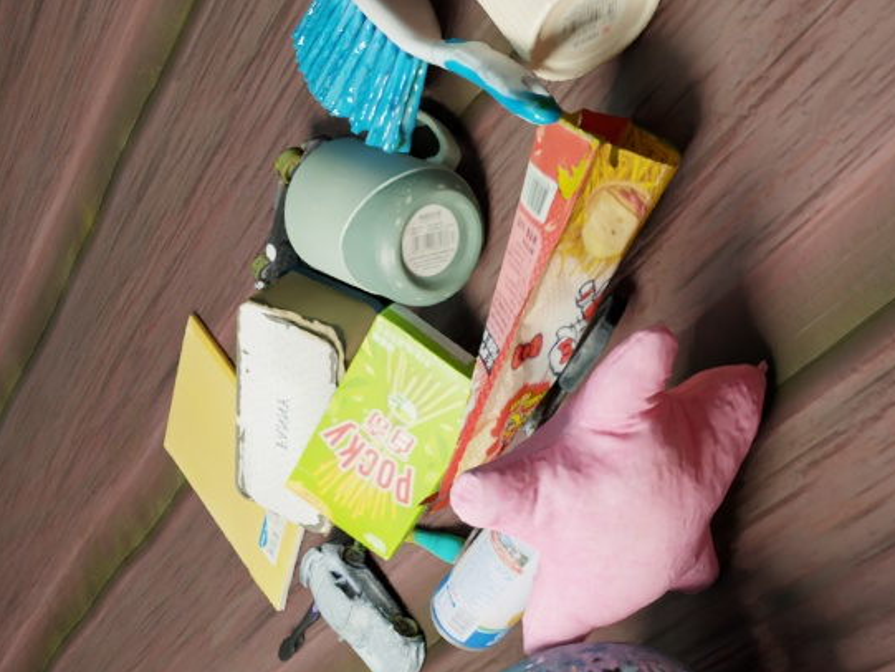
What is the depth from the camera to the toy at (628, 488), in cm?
74.4
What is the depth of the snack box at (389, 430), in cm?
95.1
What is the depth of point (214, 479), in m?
1.223
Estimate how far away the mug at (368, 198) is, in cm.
91.0
